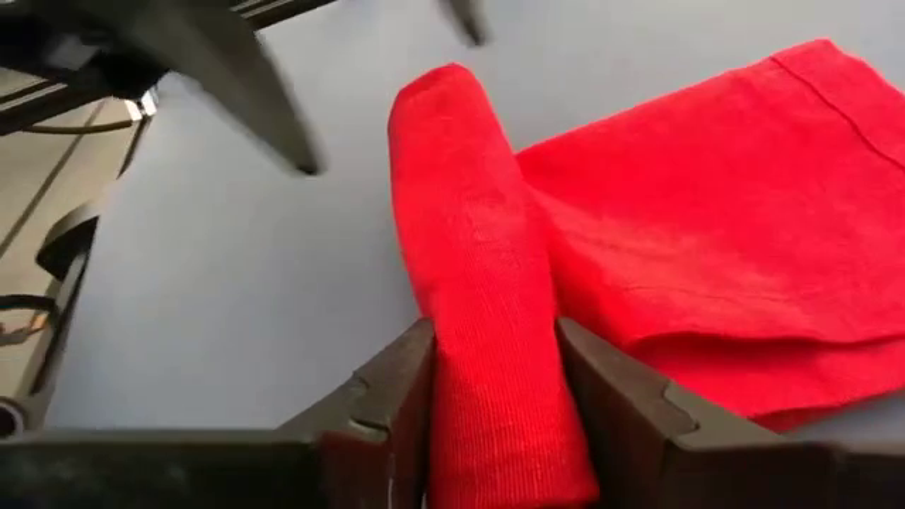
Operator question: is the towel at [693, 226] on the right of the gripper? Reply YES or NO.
YES.

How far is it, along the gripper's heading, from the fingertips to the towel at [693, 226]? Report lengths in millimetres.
Around 26 millimetres to go.

